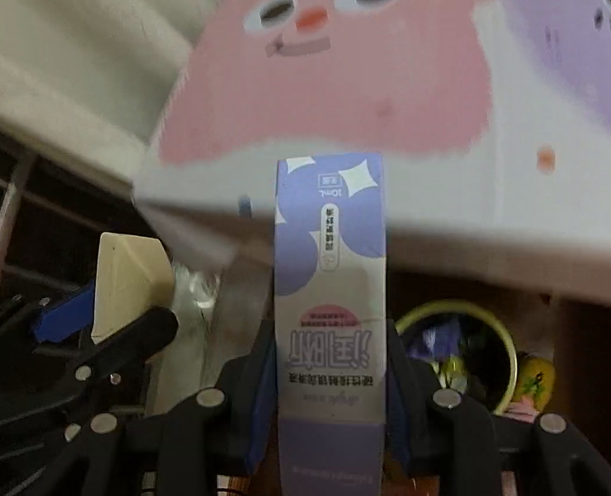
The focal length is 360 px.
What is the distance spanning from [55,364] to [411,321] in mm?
631

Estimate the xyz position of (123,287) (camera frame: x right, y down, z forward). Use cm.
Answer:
(-8.1, 1.8, 14.5)

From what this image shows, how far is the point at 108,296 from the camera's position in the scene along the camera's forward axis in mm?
146

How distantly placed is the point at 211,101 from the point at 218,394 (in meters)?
0.314

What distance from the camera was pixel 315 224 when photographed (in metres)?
0.111

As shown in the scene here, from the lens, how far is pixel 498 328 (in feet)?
1.709

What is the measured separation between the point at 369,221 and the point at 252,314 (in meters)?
0.789

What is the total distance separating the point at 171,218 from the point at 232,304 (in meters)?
0.434

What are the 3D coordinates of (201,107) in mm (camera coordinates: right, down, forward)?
(-107, -140, 333)

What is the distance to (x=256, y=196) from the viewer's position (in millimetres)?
269

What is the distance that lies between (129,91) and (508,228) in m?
0.431

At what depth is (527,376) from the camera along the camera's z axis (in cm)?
61.7

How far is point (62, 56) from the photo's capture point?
0.945ft

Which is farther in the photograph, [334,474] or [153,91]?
[153,91]

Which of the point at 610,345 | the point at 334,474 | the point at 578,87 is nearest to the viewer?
the point at 334,474

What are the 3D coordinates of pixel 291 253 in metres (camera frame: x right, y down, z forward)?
(-0.004, 0.002, 0.111)

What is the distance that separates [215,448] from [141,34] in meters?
0.415

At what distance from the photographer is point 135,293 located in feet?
0.478

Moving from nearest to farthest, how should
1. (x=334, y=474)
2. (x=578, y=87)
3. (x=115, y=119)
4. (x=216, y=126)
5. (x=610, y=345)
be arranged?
(x=334, y=474), (x=578, y=87), (x=216, y=126), (x=115, y=119), (x=610, y=345)

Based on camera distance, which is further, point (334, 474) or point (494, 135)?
point (494, 135)

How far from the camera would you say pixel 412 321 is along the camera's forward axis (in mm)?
591

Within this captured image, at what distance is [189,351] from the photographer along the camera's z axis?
0.691 m

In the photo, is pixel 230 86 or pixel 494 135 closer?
pixel 494 135
